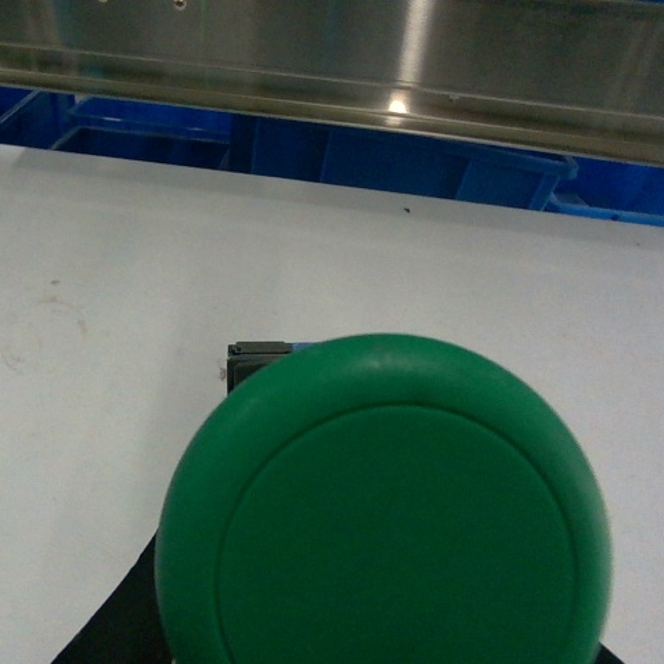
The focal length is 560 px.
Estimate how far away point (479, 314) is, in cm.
42.3
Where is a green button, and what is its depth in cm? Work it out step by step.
Location: (382, 506)
Endpoints: (165, 498), (602, 498)
Size in the image = 602 - 165 = 437 px
True size ~ 5.6 cm
Depth = focal length * true size / size in the image = 560 * 5.6 / 437 = 7.2 cm
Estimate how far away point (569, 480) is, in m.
0.067
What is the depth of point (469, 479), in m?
0.066
